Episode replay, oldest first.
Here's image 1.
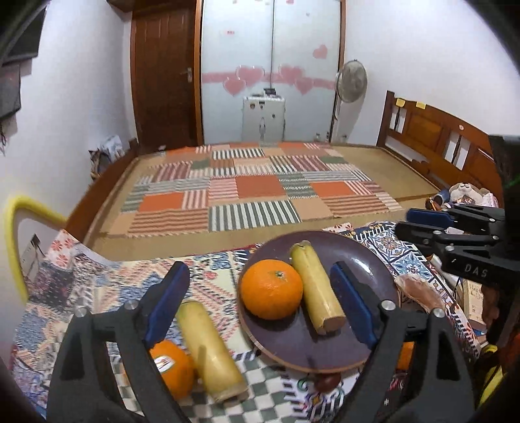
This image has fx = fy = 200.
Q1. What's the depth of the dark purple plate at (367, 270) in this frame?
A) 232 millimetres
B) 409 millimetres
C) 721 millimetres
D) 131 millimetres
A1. A

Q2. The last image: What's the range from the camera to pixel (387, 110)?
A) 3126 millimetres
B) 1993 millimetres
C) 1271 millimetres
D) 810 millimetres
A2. C

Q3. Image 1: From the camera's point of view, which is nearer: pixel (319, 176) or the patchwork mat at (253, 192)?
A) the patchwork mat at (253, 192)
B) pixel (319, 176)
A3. A

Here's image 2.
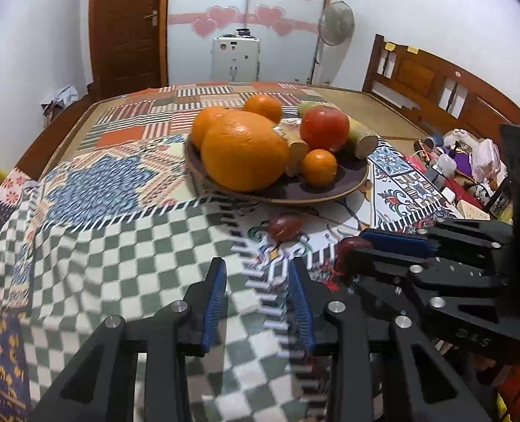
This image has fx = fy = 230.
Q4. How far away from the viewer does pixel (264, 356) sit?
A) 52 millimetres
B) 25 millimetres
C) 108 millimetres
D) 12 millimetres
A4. C

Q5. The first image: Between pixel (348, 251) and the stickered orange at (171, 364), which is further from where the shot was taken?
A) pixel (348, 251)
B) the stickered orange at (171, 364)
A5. A

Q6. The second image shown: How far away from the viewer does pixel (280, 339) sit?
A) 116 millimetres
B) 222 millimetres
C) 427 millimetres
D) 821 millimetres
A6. A

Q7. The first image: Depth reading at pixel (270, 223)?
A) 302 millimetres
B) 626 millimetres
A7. B

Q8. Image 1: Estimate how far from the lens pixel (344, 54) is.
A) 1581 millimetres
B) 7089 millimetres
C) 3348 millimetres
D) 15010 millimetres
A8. A

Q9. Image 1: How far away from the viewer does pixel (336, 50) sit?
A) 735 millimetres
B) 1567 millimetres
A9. B

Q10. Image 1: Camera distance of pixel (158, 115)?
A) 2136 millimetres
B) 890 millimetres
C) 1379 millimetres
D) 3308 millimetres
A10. A

